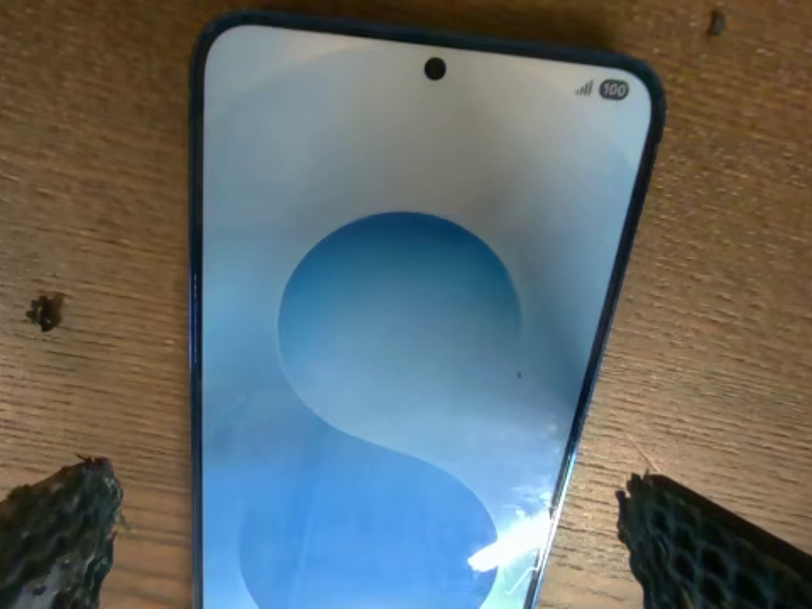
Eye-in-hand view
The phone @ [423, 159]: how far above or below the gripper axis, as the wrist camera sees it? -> up by 5.4cm
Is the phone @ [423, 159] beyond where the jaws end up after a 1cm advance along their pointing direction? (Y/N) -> Y
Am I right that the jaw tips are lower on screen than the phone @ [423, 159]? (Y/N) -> Y
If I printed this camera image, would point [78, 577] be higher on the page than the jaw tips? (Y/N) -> N
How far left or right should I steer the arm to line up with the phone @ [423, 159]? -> right by 0.8cm
